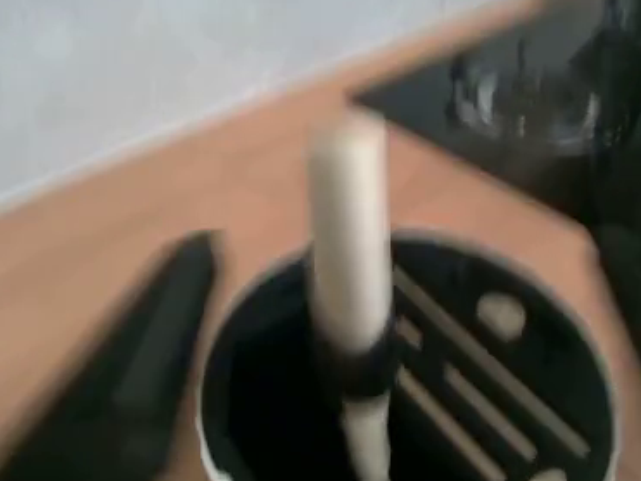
Operator: What depth does the camera see pixel [14, 57] at? Answer in a sentence.
Robot: I'd estimate 0.500 m.
Operator: Can you measure pixel [199, 149] to pixel [341, 6]? Tell me briefly.
Robot: Around 0.265 m.
Operator: Pixel [437, 18] further away than pixel [341, 6]?
Robot: yes
Operator: Estimate how far pixel [285, 19] lies from pixel [14, 57] in the physical scene. Tell me briefly.
Robot: About 0.291 m.
